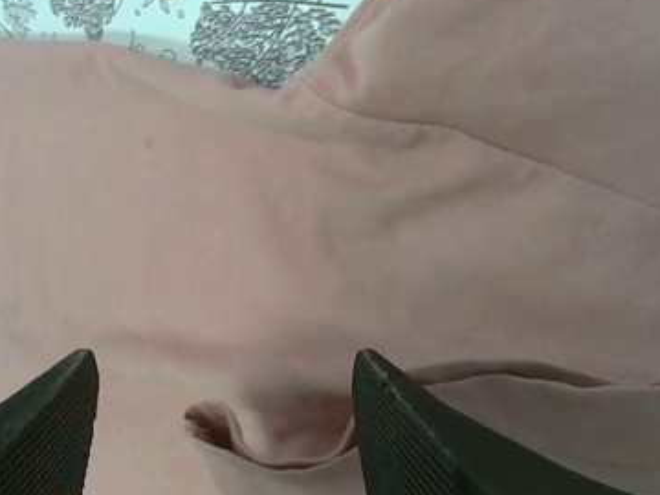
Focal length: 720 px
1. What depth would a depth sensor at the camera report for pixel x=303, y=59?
19.8 centimeters
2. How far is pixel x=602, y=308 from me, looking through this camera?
15.2 centimeters
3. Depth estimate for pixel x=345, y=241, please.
19.1 centimeters
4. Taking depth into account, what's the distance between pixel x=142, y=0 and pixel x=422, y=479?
20.0 centimeters
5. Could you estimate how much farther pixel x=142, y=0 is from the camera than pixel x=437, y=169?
7.1 centimeters
